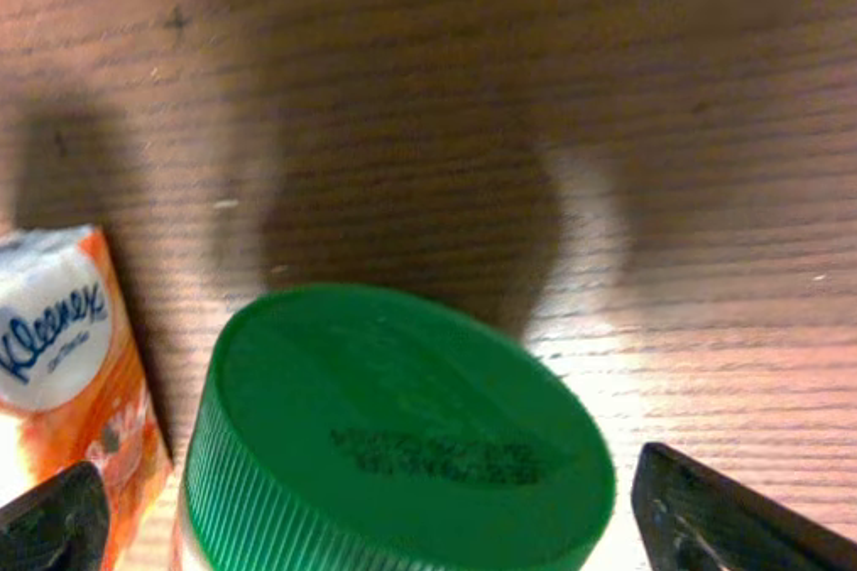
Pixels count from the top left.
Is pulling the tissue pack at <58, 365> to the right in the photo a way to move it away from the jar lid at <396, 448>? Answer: no
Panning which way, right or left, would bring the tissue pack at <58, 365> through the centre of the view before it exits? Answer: left
